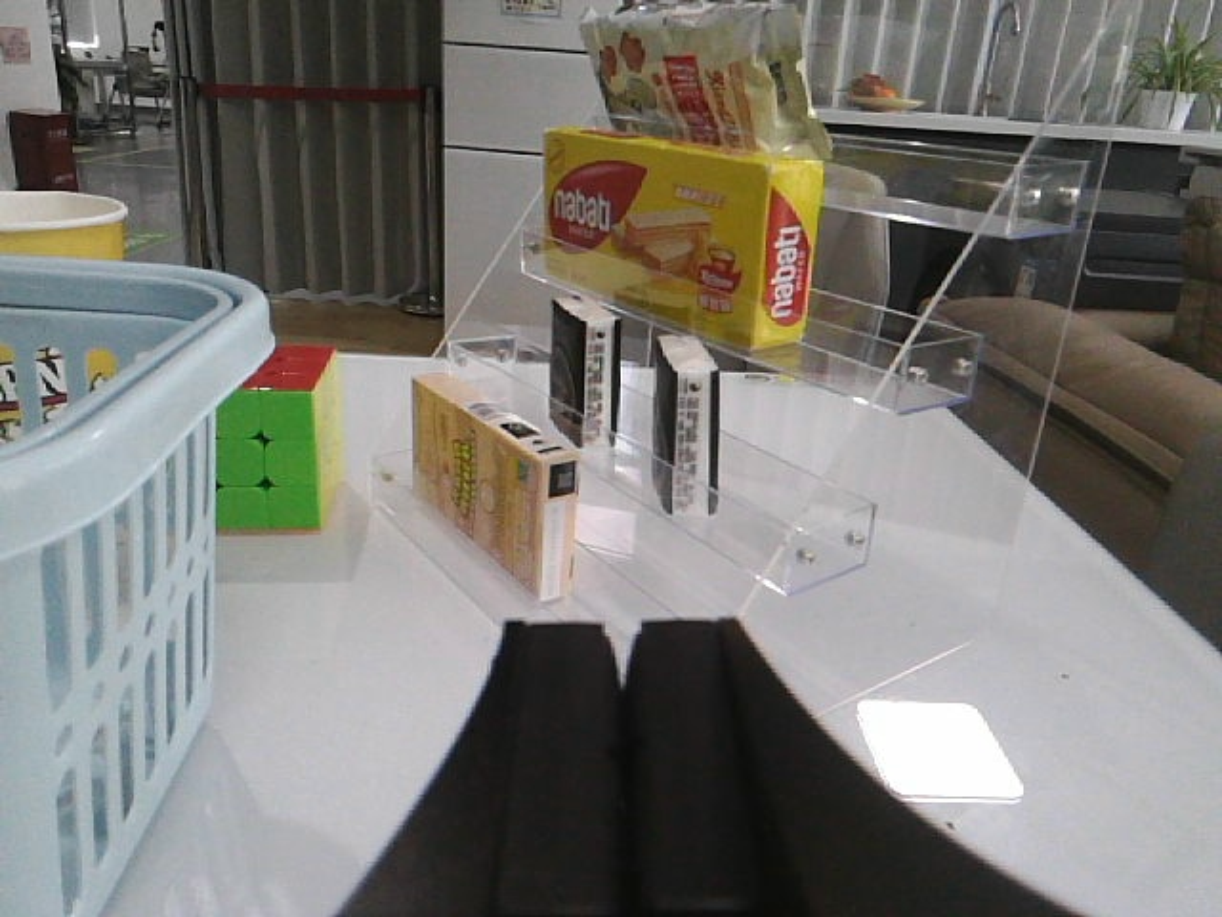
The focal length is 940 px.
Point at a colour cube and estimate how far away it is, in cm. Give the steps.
Position in the image: (279, 440)
Edges: (279, 346), (279, 533)
Span in pixels = 533 − 346 = 187 px
Real span ≈ 11.8 cm
Depth = focal length × real span ÷ span in pixels = 940 × 11.8 ÷ 187 = 59.3 cm
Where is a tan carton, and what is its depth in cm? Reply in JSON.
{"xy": [497, 480], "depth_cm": 51.4}
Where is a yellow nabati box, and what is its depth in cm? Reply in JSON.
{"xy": [680, 230], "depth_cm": 49.6}
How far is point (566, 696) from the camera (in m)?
0.10
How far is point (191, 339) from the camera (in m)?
0.30
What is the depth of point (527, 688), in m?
0.10
